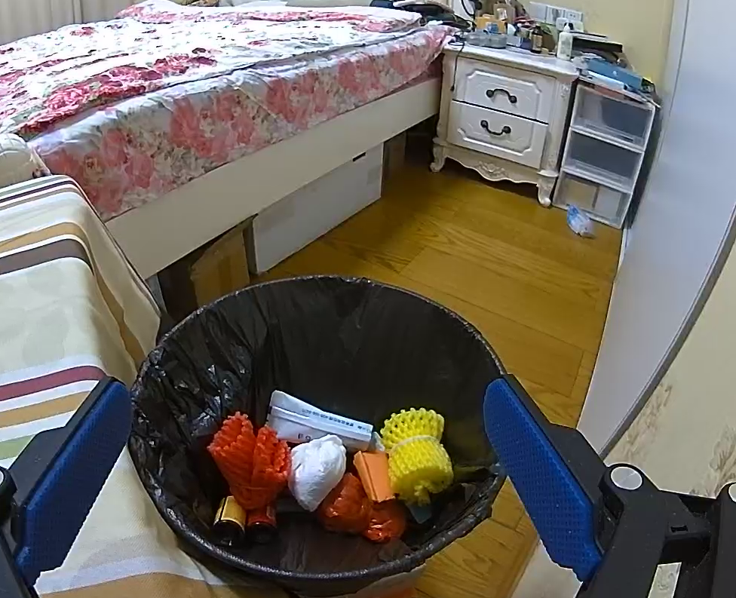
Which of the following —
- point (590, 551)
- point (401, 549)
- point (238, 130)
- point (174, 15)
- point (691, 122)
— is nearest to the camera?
point (590, 551)

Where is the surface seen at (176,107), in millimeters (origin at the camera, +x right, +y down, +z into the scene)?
(-359, -362, 774)

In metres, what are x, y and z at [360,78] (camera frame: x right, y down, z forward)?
(-0.009, -0.641, 1.254)

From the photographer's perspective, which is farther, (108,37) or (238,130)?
(108,37)

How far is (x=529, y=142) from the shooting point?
164.3 centimetres

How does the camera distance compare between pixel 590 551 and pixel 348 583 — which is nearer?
pixel 590 551

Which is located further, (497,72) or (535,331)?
(497,72)

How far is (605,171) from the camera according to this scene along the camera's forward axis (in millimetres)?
1590

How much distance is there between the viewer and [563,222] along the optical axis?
65.59 inches

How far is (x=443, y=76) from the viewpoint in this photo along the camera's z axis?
167.0 cm

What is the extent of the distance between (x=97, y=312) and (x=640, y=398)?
590 millimetres

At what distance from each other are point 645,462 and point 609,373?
49.7 cm

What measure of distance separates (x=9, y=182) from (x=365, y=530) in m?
0.644

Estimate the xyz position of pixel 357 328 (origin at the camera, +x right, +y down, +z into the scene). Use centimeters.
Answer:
(-0.9, 2.6, 41.3)

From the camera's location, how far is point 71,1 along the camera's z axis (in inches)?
82.29

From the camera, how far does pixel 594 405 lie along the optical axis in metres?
0.857

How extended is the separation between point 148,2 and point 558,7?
7.049 ft

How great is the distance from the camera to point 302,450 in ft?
1.142

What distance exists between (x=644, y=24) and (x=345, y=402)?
2.020 metres

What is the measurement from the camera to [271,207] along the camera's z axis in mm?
1222

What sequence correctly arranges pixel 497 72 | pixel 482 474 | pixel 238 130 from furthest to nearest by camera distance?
1. pixel 497 72
2. pixel 238 130
3. pixel 482 474

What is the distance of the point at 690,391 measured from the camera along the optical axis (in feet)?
1.121

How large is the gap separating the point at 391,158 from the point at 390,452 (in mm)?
1574
